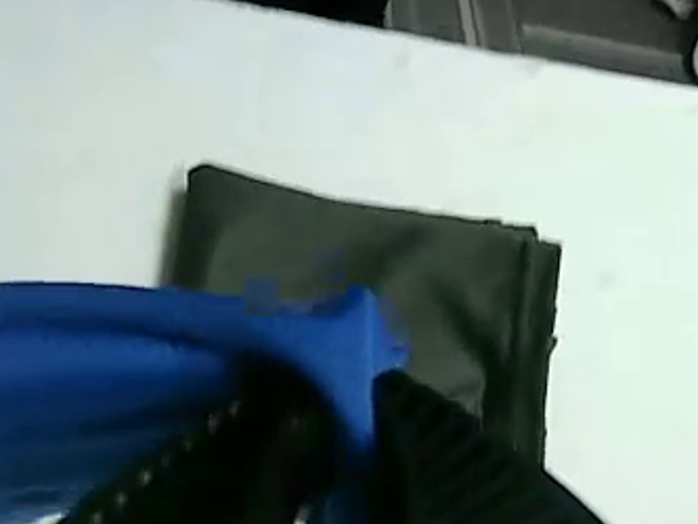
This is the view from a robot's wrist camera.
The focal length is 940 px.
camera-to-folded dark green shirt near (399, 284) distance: 41.9 cm
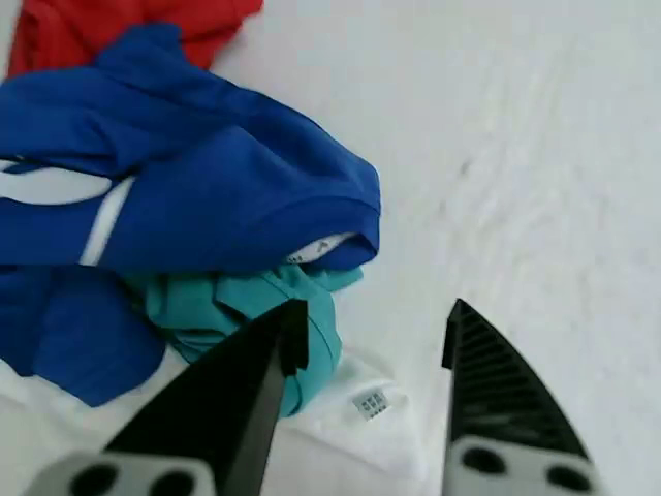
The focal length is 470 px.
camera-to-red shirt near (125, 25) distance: 24.6 cm
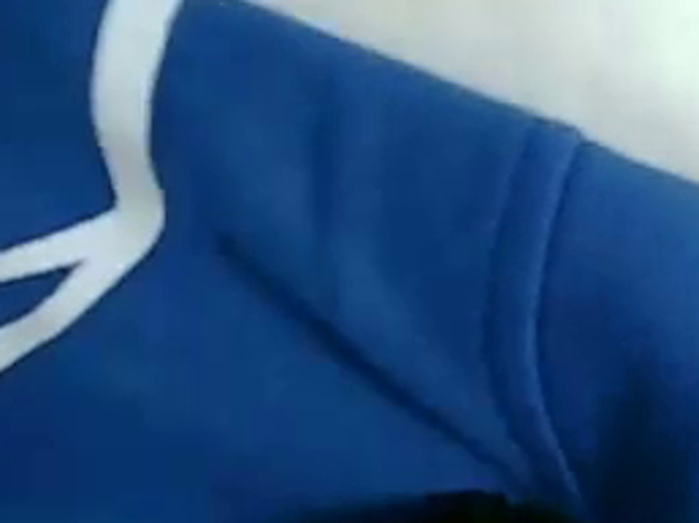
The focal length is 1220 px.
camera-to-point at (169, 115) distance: 11.0 cm
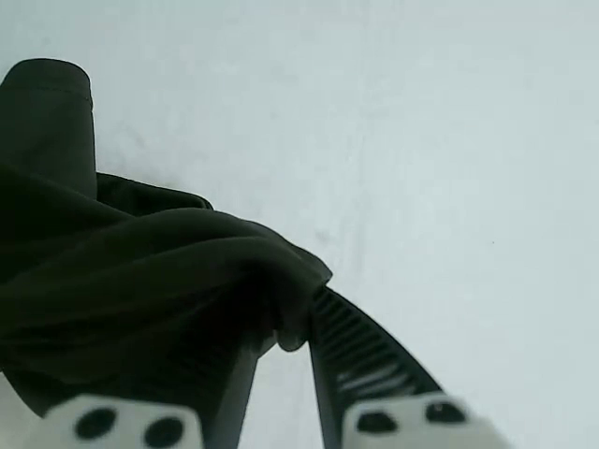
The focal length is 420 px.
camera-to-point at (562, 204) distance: 28.5 cm
